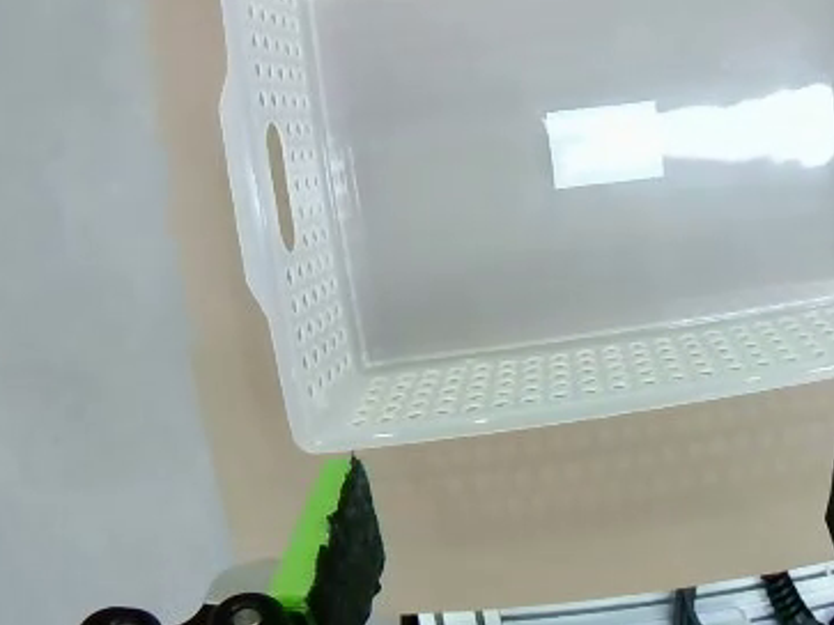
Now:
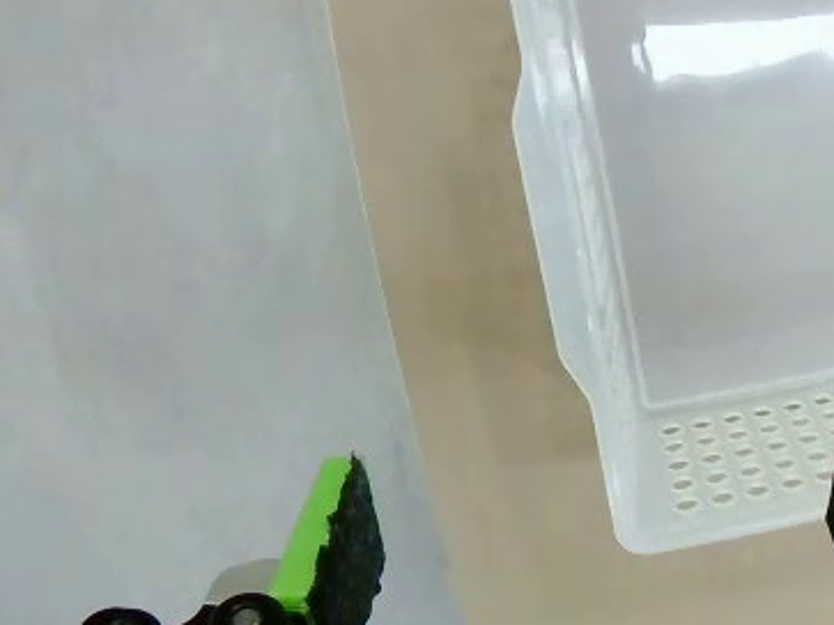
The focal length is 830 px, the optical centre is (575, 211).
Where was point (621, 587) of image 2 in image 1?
hidden
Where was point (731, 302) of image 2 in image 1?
[435, 279]
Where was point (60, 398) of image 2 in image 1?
out of view
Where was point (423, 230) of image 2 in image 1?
[205, 210]
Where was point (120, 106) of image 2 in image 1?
[65, 153]
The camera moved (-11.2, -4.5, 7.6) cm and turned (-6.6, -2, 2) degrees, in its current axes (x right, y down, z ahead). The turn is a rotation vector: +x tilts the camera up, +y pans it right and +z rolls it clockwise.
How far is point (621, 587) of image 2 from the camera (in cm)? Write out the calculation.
In image 1: hidden, so can't triangulate
Estimated depth ≈ 33.8 cm
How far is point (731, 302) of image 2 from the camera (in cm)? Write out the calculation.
In image 1: (435, 279)
Lens distortion: small
Without the rotation = (435, 279) rotated by (6.6, 2, -2) degrees = (466, 187)
Parallax in x = 466 - 731 = -265 px
Pixels from centre = 466 - 575 = -109 px
Depth = (focal length · move right - pixels from centre · move ahead) / parallax = (830 · (-11.2) - (-109) · 7.6) / (-265) = (-9296 - (-828.4)) / (-265) = -8467.6 / (-265) = 32.0 cm
